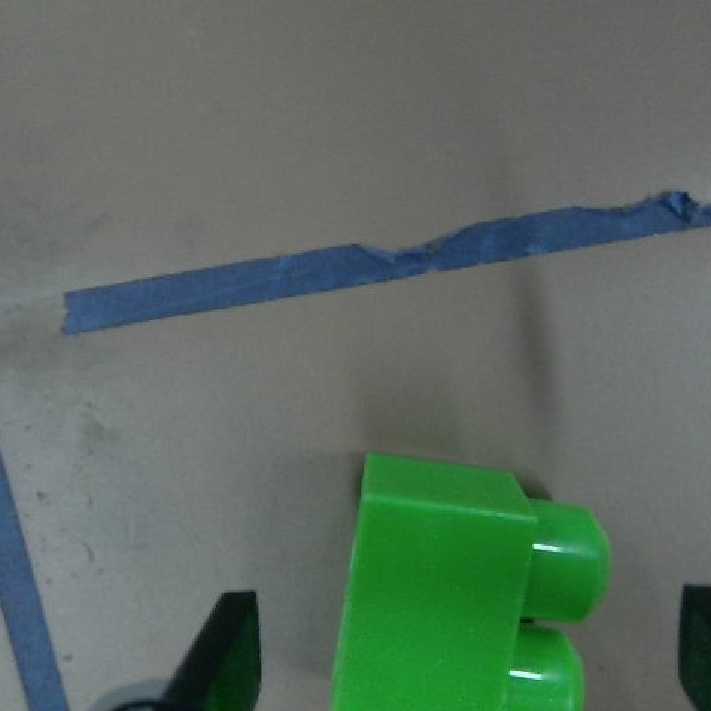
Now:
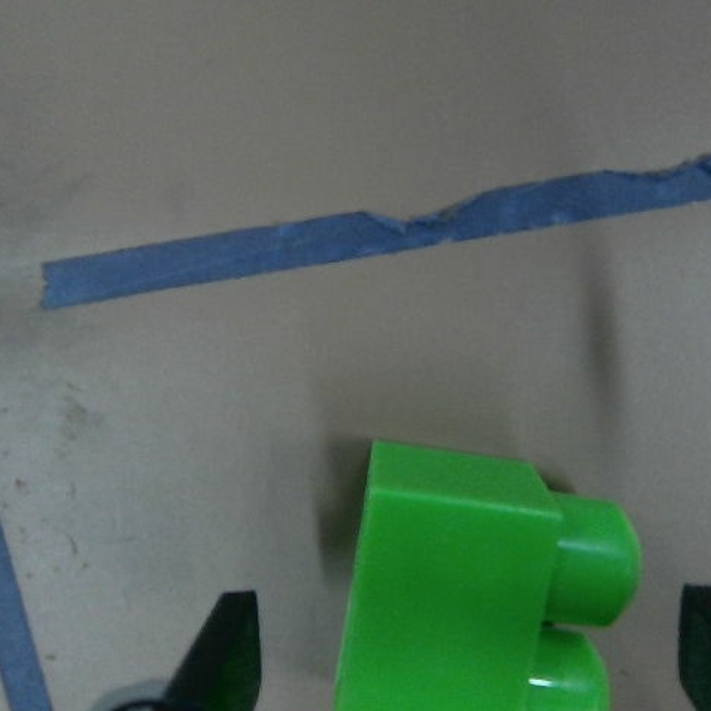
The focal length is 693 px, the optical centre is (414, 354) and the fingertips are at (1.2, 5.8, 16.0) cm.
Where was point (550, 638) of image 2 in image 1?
[529, 633]
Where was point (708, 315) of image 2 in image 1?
[671, 336]
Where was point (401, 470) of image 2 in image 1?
[392, 480]
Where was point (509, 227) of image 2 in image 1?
[488, 258]
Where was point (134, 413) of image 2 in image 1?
[147, 430]
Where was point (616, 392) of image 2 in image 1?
[589, 408]
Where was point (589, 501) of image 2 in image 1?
[563, 507]
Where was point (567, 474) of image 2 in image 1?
[544, 483]
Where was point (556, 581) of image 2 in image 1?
[533, 580]
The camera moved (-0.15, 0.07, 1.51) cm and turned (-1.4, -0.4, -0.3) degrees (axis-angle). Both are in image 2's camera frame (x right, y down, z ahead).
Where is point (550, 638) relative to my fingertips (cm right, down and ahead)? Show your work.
Same point in image 1: (529, 633)
Lens distortion: small
With the camera's turn undone = (529, 633) rotated by (1.4, 0.4, 0.3) degrees = (531, 614)
Disparity in y = 614 − 638 = -24 px
Pixels from centre = 614 − 354 = 260 px
Depth = (focal length × move down − pixels from centre × move ahead) ÷ disparity = (693 × 0.07 − 260 × 1.51) ÷ (-24) = (48.51 − 392.6) ÷ (-24) = -344.09 ÷ (-24) = 14.3 cm
Right of the camera = (x − centre x) × depth ÷ focal length = (550 − 414) × 14.3 ÷ 693 = 2.8 cm
Down from the camera = (y − centre y) × depth ÷ focal length = (638 − 354) × 14.3 ÷ 693 = 5.9 cm
Offset = (right, down, depth) − fingertips = (2.8, 5.9, 14.3) − (1.2, 5.8, 16.0) = (1.6, 0.1, -1.7) cm
Between the fingers? yes
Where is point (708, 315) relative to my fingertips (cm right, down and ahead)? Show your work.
Same point in image 1: (671, 336)
Lens distortion: small
With the camera's turn undone = (671, 336) rotated by (1.4, 0.4, 0.3) degrees = (677, 320)
Disparity in x = 677 − 708 = -31 px
Pixels from centre = 677 − 414 = 263 px
Depth = (focal length × move right − pixels from centre × move ahead) ÷ disparity = (693 × (-0.15) − 263 × 1.51) ÷ (-31) = (-103.95 − 397.13) ÷ (-31) = -501.08 ÷ (-31) = 16.2 cm
Right of the camera = (x − centre x) × depth ÷ focal length = (708 − 414) × 16.2 ÷ 693 = 6.9 cm
Down from the camera = (y − centre y) × depth ÷ focal length = (315 − 354) × 16.2 ÷ 693 = -0.9 cm
Offset = (right, down, depth) − fingertips = (6.9, -0.9, 16.2) − (1.2, 5.8, 16.0) = (5.7, -6.7, 0.2) cm
Between the fingers? no
